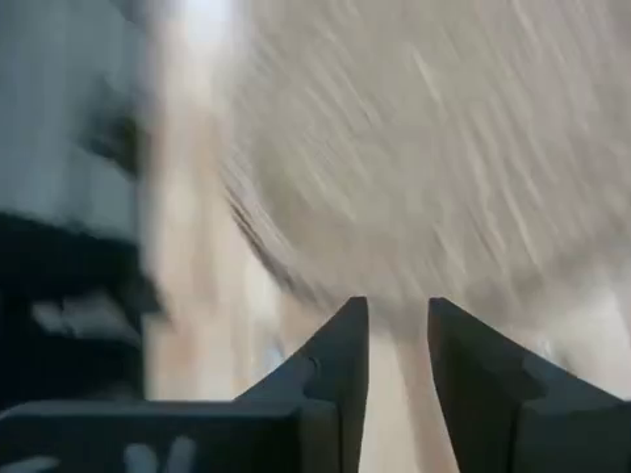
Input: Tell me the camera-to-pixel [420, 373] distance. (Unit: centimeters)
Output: 27
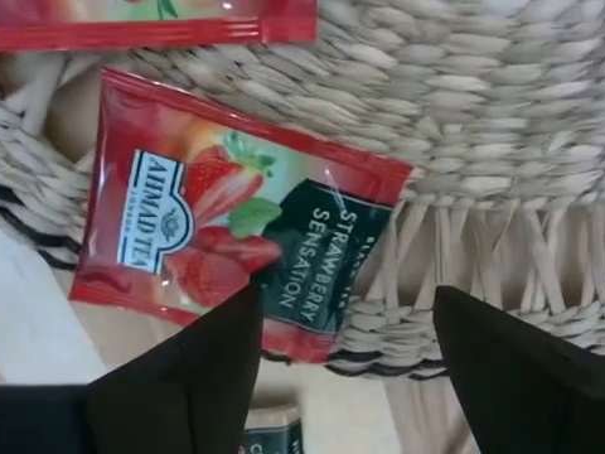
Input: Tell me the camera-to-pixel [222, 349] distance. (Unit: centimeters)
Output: 7
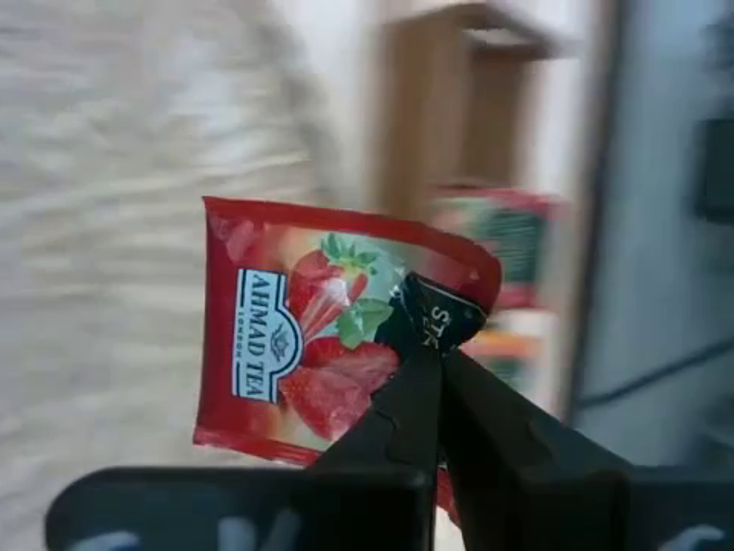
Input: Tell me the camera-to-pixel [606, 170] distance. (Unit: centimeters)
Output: 40
